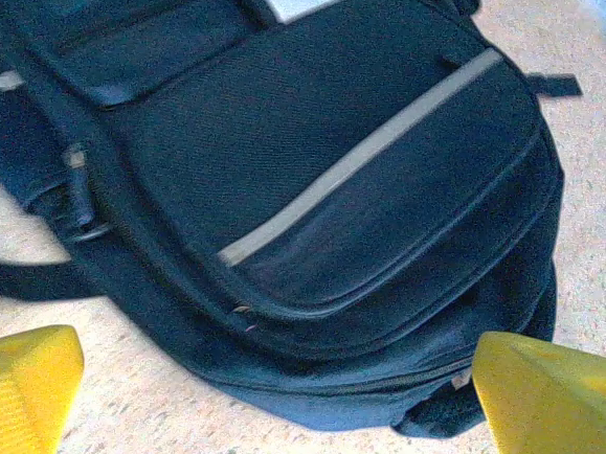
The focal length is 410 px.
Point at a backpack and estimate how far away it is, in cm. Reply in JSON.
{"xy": [282, 151], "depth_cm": 21.6}
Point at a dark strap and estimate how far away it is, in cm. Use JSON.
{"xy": [53, 281], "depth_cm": 24.0}
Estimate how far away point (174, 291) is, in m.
0.209
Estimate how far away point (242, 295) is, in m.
0.187
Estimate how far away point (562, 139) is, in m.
0.377
